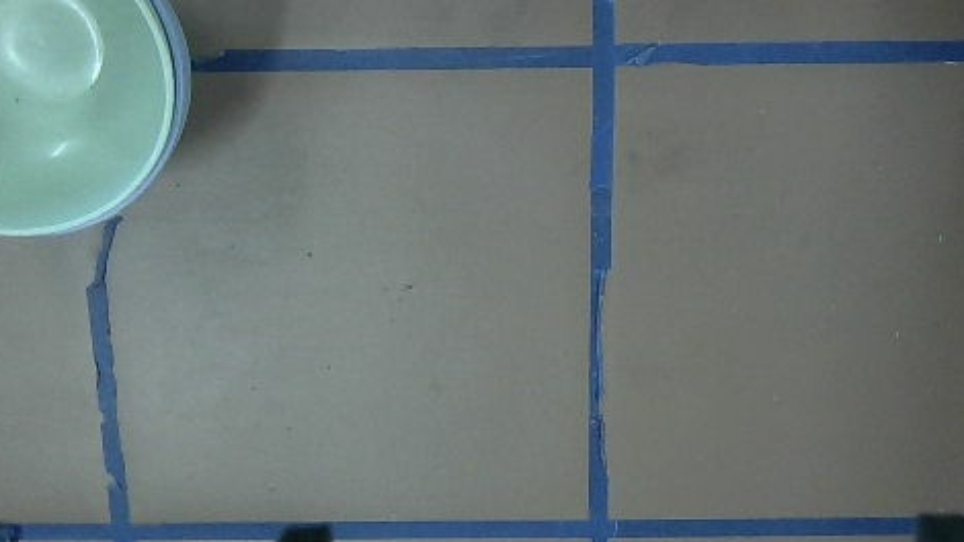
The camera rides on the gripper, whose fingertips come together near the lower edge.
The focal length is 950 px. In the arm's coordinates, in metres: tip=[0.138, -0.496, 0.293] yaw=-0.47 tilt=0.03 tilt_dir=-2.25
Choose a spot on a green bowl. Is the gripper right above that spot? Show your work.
Green bowl: pixel (31, 64)
Spot straight below the gripper: (577, 230)
Gap right in the picture ≈ -0.248 m
Gap up in the picture ≈ 0.084 m
Picture right, in the arm's axes = (cos(yaw), sin(yaw)) = (cos(-0.47), sin(-0.47)) = (0.892, -0.453)
Picture up, in the arm's axes = (-sin(yaw), cos(yaw)) = (0.453, 0.892)
Move = gap right × picture right + gap up × picture up = -0.248 × (0.892, -0.453) + 0.084 × (0.453, 0.892) = (-0.183, 0.187) m
New position = tip + move = (0.138, -0.496) + (-0.183, 0.187) = (-0.045, -0.309) m
Distance to move = √((-0.183)² + 0.187²) = 0.262 m
Lined up (within 0.02 m)? 0.262 ≥ 0.02, so no
